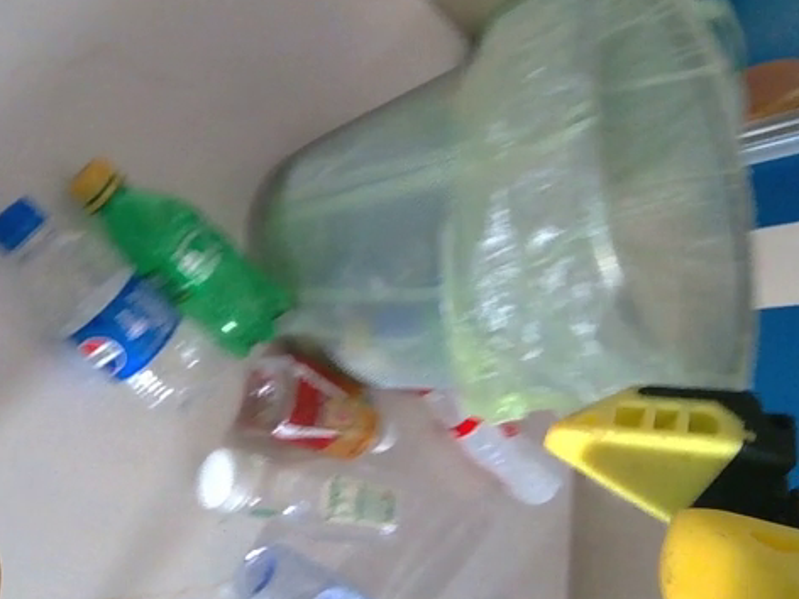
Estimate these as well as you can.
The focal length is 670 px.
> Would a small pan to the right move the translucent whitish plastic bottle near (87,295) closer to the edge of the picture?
yes
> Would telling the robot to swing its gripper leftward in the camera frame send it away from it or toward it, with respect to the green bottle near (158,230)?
toward it
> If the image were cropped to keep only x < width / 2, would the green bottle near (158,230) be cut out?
no
